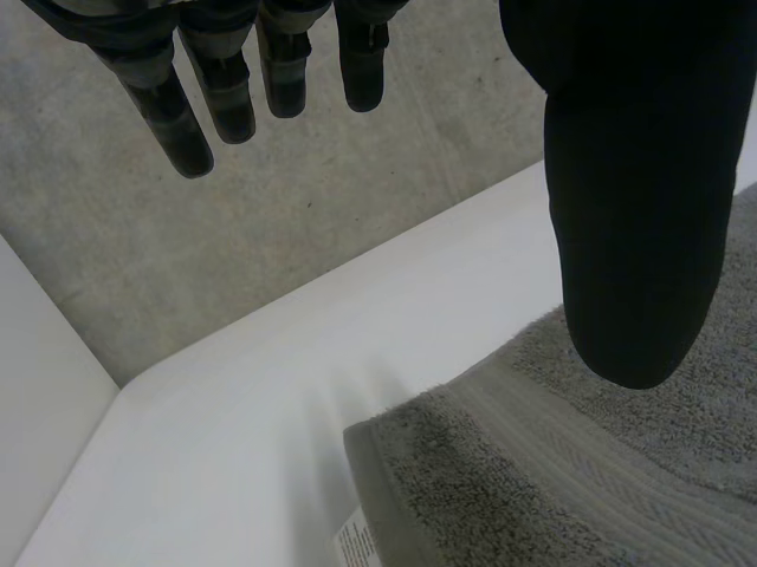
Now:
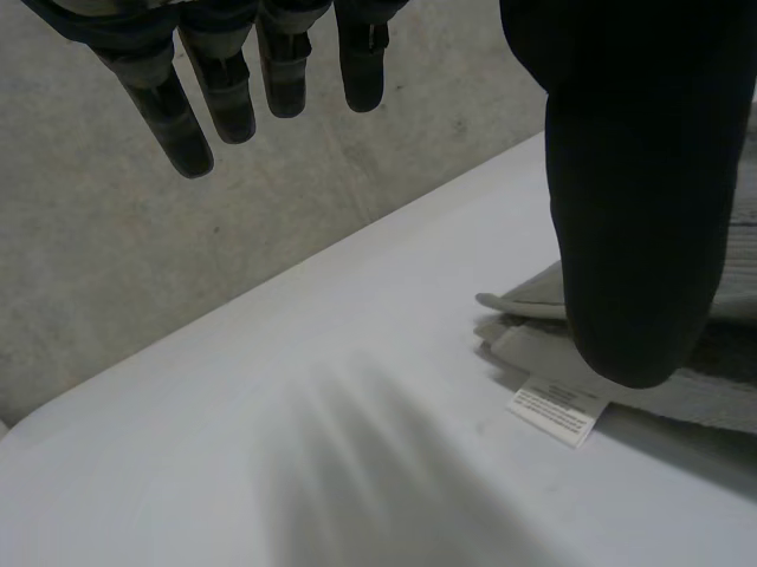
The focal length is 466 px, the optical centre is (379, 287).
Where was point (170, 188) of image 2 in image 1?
[268, 163]
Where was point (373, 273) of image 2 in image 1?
[474, 250]
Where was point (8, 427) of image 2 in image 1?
[119, 387]
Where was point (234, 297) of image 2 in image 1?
[324, 272]
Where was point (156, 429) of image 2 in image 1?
[266, 396]
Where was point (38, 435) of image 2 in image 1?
[148, 395]
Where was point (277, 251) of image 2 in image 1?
[367, 227]
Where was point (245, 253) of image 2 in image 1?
[336, 229]
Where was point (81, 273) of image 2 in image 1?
[183, 244]
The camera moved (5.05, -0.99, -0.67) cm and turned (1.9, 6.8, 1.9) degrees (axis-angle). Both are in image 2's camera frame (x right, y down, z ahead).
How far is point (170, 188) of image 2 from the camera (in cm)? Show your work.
Match in image 1: (268, 163)
Lens distortion: small
With the camera's turn undone = (268, 163) rotated by (-1.9, -6.8, -1.9) degrees = (205, 180)
Shift in x = 205 - 170 = 35 px
Pixels from centre = 205 - 379 = -174 px
Depth = (focal length * move right - pixels from centre * move ahead) / shift = (466 * 5.05 - (-174) * (-0.67)) / 35 = (2353.3 - 116.58) / 35 = 2236.72 / 35 = 63.9 cm
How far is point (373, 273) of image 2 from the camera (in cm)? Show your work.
Match in image 1: (474, 250)
Lens distortion: small
With the camera's turn undone = (474, 250) rotated by (-1.9, -6.8, -1.9) degrees = (416, 264)
Shift in x = 416 - 373 = 43 px
Pixels from centre = 416 - 379 = 37 px
Depth = (focal length * move right - pixels from centre * move ahead) / shift = (466 * 5.05 - 37 * (-0.67)) / 43 = (2353.3 - (-24.79)) / 43 = 2378.09 / 43 = 55.3 cm
